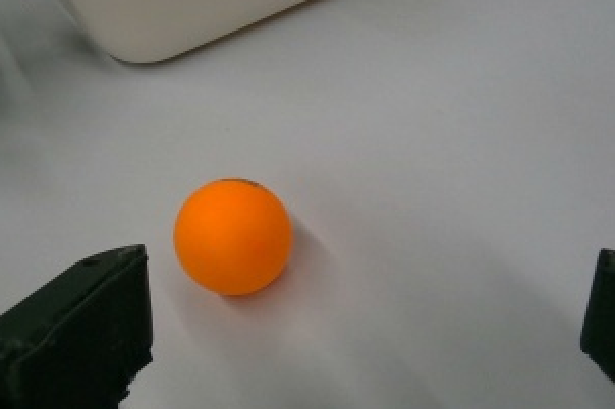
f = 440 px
The width of the ball at pixel (233, 235) is 4.0 centimetres.
Judging by eye, the ball at pixel (233, 235) is 13.8 centimetres from the camera.
